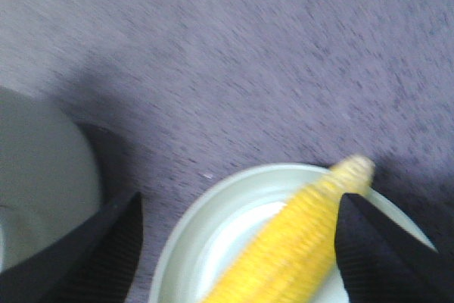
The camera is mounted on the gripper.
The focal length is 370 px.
Q: aligned with the bright yellow husked cob within 37 millimeters? Answer yes or no.
A: no
Q: Across and up/down, how far is the green plate from where the TCP is pointing (mm)?
A: left: 12, then down: 94
Q: What's the range from the camera to the green plate (mm)?
A: 275
Q: find the forward offset of the bright yellow husked cob from the fingertips along the gripper's pointing direction
Answer in mm.
A: 58
